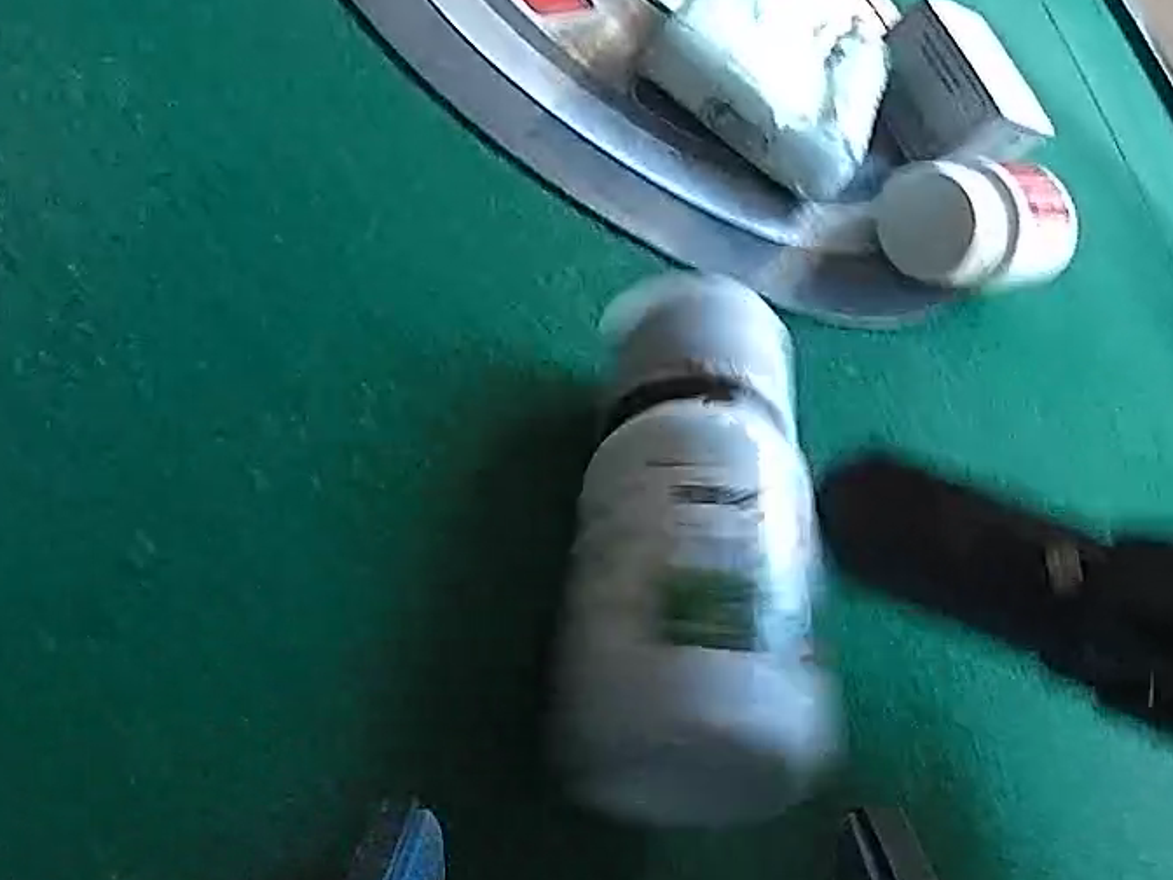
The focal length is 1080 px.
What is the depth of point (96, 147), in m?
0.148
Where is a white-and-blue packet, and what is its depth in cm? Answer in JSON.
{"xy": [768, 65], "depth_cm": 22.9}
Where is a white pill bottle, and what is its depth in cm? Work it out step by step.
Location: (690, 571)
Endpoints: (569, 550), (819, 550)
Size in pixels = 819 - 569 = 250 px
Actual size ≈ 3.5 cm
Depth = focal length · actual size / size in pixels = 1080 · 3.5 / 250 = 15.1 cm
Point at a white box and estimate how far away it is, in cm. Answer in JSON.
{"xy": [978, 74], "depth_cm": 26.7}
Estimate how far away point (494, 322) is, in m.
0.181
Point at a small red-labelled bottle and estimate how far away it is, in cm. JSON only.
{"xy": [978, 222], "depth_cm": 23.2}
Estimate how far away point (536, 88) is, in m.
0.211
